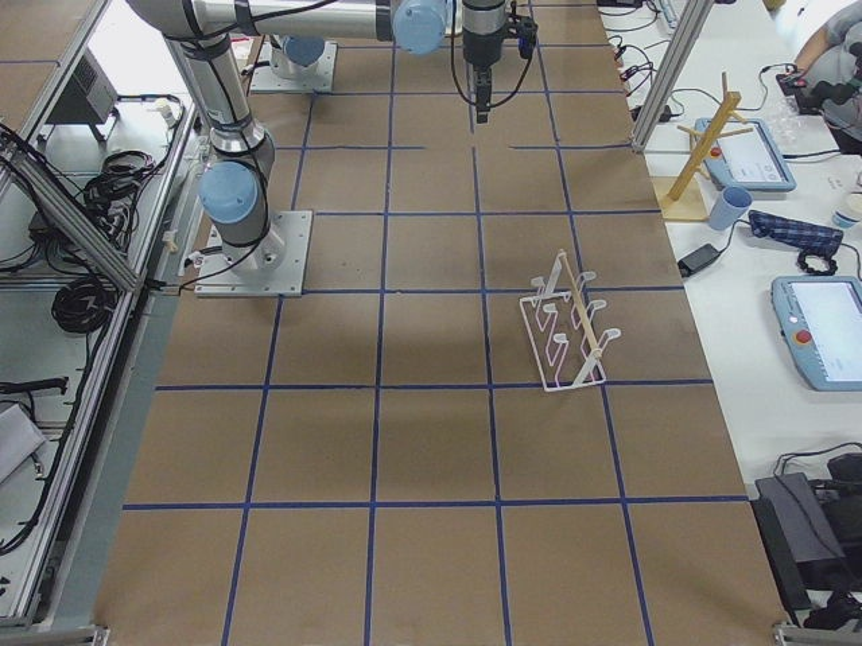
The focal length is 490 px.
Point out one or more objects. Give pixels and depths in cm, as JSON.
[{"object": "aluminium frame post", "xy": [691, 27], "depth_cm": 110.1}, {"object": "blue cup on desk", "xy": [733, 201], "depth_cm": 130.6}, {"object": "black power adapter", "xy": [697, 260], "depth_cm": 128.4}, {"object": "blue checked cloth", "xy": [789, 232], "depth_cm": 130.7}, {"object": "wooden mug tree stand", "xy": [682, 195], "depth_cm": 139.1}, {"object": "white wire cup rack", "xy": [559, 314], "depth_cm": 114.5}]
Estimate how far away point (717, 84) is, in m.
1.675
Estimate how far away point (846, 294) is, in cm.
121.8
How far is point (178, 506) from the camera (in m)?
0.946
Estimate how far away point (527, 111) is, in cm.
150.1
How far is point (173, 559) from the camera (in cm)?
90.0
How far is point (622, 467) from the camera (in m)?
0.975
